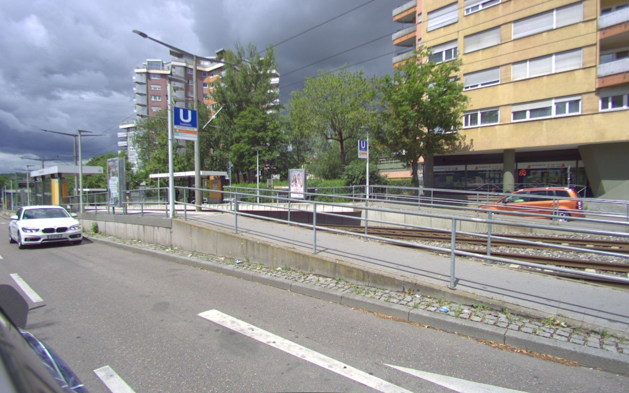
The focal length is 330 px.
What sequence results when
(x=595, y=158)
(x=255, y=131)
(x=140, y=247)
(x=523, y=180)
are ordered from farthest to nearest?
(x=255, y=131), (x=523, y=180), (x=595, y=158), (x=140, y=247)

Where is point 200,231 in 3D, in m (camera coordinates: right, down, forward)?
(-2.72, 0.88, 8.15)

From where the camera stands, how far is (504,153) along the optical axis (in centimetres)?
2649

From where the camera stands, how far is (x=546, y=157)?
80.6 feet

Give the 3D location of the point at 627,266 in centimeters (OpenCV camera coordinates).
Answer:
(610, 133, 627)

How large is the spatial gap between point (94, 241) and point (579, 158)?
97.4 feet

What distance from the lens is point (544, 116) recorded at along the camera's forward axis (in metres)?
21.5

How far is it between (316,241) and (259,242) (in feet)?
3.77

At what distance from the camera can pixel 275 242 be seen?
6608 mm

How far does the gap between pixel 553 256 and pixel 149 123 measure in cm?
6921

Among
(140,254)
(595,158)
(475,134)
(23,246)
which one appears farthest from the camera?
(475,134)

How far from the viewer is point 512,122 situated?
22604 millimetres

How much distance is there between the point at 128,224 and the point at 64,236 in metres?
2.31

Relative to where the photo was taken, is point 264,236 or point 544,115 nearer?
point 264,236

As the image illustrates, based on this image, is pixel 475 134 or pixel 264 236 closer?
pixel 264 236

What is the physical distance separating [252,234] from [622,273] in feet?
24.3

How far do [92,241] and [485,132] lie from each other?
81.3 feet

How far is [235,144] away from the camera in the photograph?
57.7 m

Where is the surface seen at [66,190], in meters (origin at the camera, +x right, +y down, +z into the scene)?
(-14.82, -0.27, 19.98)

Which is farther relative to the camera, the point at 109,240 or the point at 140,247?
the point at 109,240

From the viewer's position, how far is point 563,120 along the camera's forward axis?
2065 centimetres

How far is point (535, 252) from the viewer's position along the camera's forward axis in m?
8.12

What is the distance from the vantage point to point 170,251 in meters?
8.69
